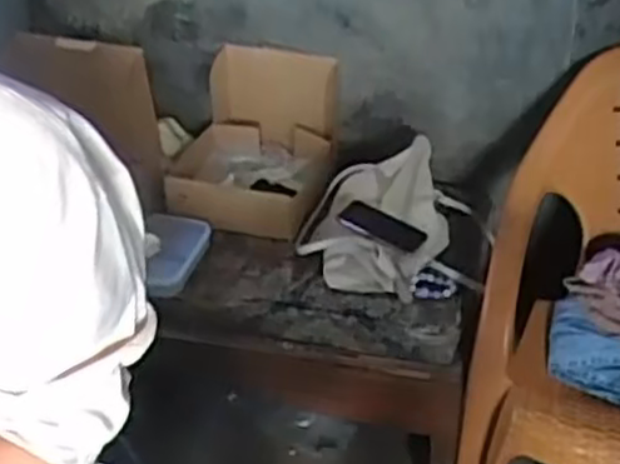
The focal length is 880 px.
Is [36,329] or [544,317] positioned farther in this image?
[544,317]

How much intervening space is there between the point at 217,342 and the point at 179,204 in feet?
1.066

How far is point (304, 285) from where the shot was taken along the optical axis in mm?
1578

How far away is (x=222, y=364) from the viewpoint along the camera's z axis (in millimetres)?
1556

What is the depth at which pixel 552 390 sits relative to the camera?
1.447 m

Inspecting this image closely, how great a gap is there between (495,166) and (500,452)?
700 mm

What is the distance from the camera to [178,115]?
1.923 m

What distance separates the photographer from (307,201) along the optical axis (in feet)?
5.467

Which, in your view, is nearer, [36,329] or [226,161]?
[36,329]

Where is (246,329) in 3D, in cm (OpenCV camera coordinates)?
(-10.8, 16.8, 153.1)

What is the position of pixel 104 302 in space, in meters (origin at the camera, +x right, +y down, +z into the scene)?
(-0.131, 0.045, 0.583)

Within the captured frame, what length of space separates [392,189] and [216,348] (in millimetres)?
443

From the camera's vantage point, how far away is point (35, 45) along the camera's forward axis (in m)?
1.550

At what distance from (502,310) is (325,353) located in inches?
12.95

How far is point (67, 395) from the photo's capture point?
608 millimetres

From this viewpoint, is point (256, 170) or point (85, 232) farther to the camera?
point (256, 170)

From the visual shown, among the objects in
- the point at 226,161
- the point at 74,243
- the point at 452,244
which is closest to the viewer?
the point at 74,243

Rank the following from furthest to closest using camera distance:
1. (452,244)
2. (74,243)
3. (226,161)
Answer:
(226,161)
(452,244)
(74,243)

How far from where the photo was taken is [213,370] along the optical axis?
1580 millimetres

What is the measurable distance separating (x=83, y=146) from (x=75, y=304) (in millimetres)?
102

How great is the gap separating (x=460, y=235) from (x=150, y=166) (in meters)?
0.615

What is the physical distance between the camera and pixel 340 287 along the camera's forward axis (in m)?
1.568

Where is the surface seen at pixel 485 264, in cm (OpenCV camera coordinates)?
(33.7, 6.3, 166.6)
